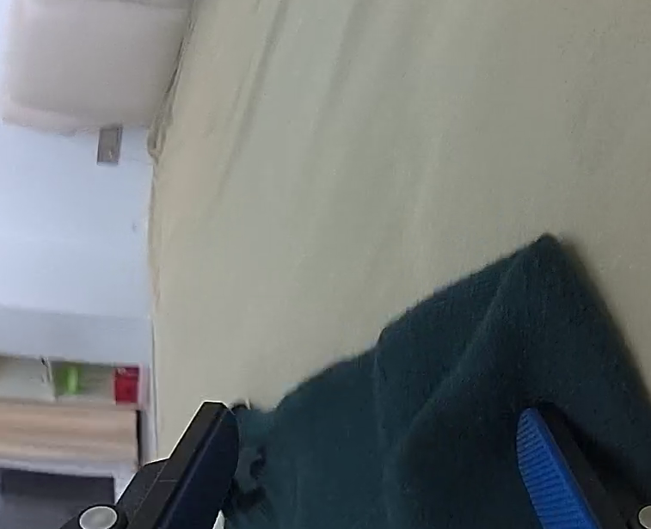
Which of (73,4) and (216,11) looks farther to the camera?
(73,4)

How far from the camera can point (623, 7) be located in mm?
116

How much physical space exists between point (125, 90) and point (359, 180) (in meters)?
1.64

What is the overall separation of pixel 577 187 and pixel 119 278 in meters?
2.17

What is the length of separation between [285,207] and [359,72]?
0.393 feet

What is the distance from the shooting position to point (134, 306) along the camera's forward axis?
204.2 centimetres

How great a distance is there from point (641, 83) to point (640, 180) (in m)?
0.03

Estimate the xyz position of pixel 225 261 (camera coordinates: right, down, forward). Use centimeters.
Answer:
(-10.0, -0.3, 53.4)

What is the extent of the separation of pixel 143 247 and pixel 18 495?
1.52m

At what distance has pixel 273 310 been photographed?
370mm

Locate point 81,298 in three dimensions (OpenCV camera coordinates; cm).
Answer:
(-97.6, 12.6, 198.8)

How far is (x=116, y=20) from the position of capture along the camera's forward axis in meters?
1.49

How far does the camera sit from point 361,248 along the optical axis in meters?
0.25

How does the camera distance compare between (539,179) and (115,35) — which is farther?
(115,35)

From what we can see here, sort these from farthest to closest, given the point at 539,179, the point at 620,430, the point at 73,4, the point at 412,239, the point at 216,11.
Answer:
the point at 73,4, the point at 216,11, the point at 412,239, the point at 539,179, the point at 620,430

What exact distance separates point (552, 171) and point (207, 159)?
2.154 ft

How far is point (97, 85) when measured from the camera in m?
1.62

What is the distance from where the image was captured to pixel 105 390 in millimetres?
2479

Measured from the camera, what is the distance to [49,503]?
232.7 centimetres

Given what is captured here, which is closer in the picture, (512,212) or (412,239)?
(512,212)

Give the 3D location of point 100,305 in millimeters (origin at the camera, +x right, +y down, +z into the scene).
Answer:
(-893, 155, 1994)

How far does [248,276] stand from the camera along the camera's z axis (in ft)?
1.45

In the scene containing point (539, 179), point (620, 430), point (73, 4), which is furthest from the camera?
point (73, 4)
